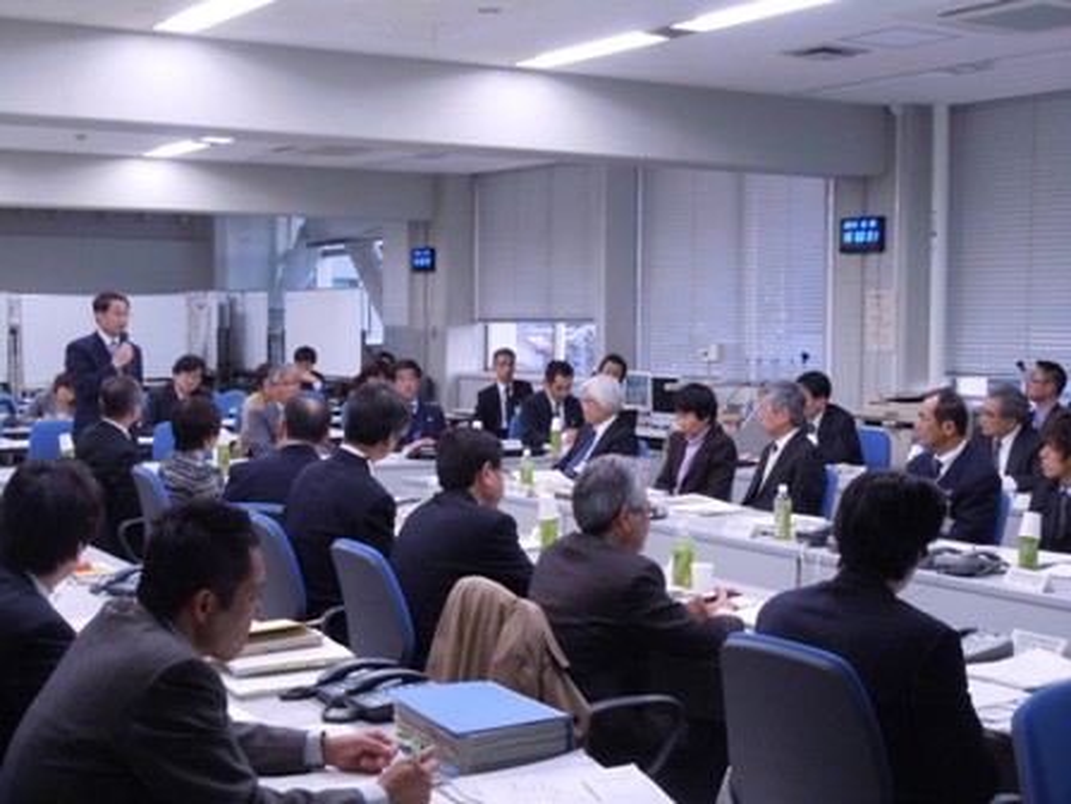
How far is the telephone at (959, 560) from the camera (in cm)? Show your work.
Edges: (923, 559), (1006, 566)
Real size across the view ≈ 26.9 cm
Size in pixels = √((1006 − 923)² + (566 − 559)²) = 83 px
Focal length ≈ 1670 px
Depth = focal length × real size / size in pixels = 1670 × 26.9 / 83 = 541.2 cm
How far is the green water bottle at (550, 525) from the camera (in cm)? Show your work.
Edges: (543, 492), (545, 548)
Real size across the view ≈ 19.4 cm
Size in pixels = √((545 − 543)² + (548 − 492)²) = 56 px
Depth = focal length × real size / size in pixels = 1670 × 19.4 / 56 = 578.5 cm
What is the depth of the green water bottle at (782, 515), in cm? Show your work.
Edges: (781, 484), (783, 540)
Real size across the view ≈ 20.7 cm
Size in pixels = √((783 − 781)² + (540 − 484)²) = 56 px
Depth = focal length × real size / size in pixels = 1670 × 20.7 / 56 = 617.3 cm
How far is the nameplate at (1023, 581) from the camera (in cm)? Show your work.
Edges: (1003, 577), (1049, 583)
Real size across the view ≈ 14.4 cm
Size in pixels = √((1049 − 1003)² + (583 − 577)²) = 46 px
Depth = focal length × real size / size in pixels = 1670 × 14.4 / 46 = 522.8 cm
